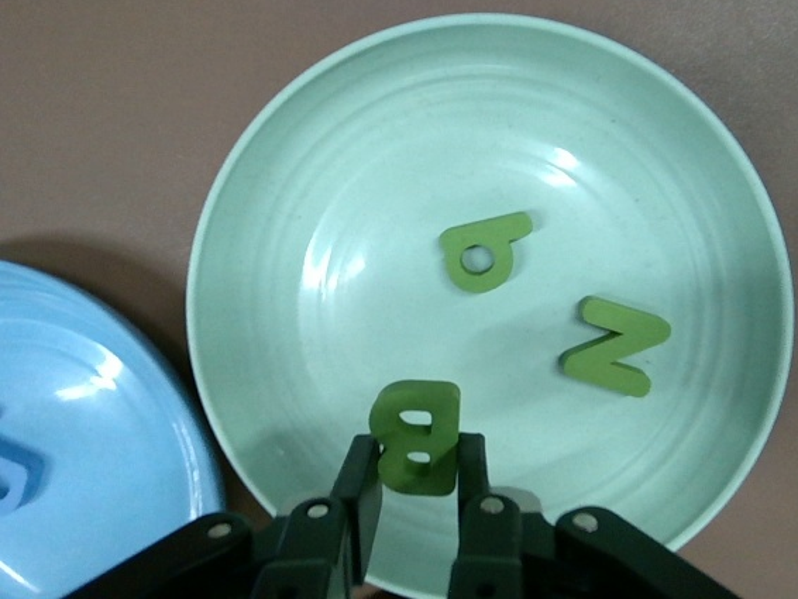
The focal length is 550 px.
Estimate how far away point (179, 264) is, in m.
0.215
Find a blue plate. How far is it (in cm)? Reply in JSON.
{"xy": [107, 465], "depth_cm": 22.3}
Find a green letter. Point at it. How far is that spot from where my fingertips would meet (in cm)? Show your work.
Where the fingertips would meet: pixel (418, 461), depth ≈ 16.4 cm
Green letter: pixel (637, 330), depth ≈ 18.9 cm
Forward = object depth − fingertip depth = 18.9 − 16.4 = 2.5 cm
Right of the fingertips ≈ 7.5 cm
Down from the fingertips ≈ -3.6 cm
Total distance = √(forward² + right² + down²) = √(2.5² + 7.5² + (-3.6)²) = 8.7 cm
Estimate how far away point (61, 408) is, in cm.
22.3
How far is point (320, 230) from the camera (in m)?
0.201
